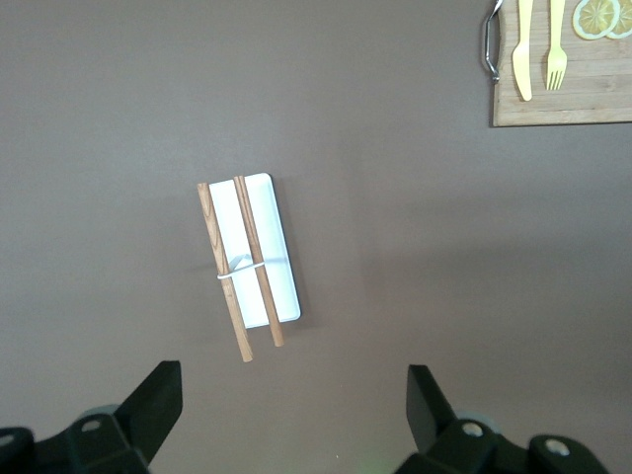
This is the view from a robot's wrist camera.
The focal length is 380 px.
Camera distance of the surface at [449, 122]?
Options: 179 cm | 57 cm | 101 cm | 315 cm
57 cm
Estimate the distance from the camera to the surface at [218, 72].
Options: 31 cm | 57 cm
57 cm
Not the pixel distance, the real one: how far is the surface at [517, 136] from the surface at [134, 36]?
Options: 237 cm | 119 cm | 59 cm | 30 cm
59 cm
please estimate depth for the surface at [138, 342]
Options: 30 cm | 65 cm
65 cm
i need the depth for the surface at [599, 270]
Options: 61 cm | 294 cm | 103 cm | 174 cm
61 cm
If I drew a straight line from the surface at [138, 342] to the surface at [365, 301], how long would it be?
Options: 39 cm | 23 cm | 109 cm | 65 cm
39 cm
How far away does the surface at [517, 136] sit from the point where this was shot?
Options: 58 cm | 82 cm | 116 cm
58 cm
